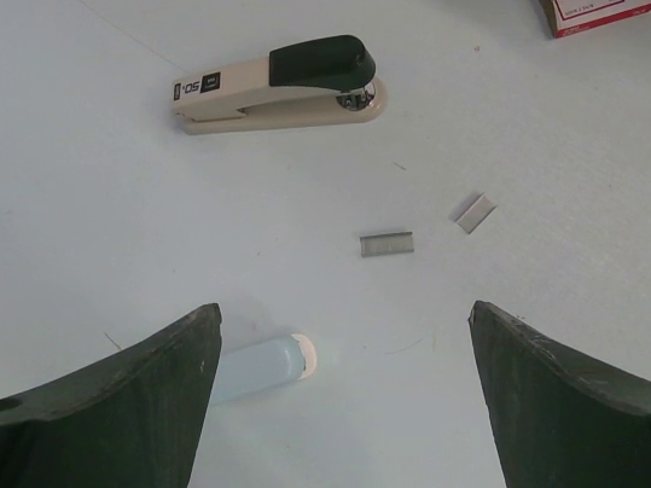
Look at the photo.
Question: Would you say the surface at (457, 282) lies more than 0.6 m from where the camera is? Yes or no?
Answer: no

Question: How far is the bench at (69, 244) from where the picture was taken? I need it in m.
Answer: 0.366

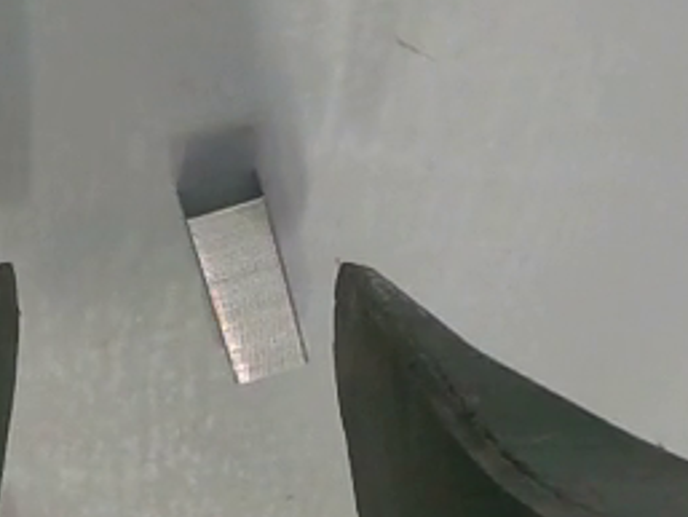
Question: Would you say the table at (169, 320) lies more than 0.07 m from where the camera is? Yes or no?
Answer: yes

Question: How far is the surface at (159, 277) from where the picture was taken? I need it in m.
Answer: 0.162

